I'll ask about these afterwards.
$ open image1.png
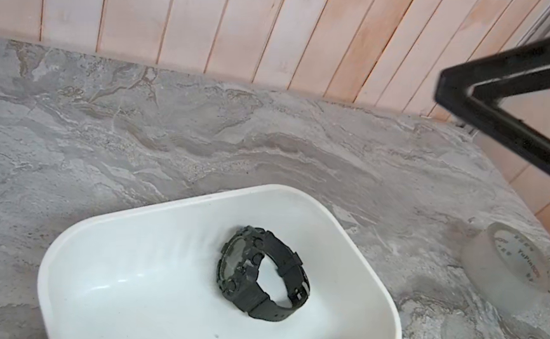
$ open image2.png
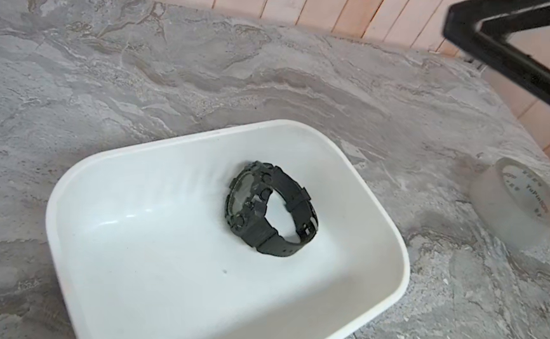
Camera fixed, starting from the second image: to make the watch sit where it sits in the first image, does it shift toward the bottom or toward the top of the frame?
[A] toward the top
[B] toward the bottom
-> [B]
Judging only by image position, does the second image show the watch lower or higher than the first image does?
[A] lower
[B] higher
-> [B]
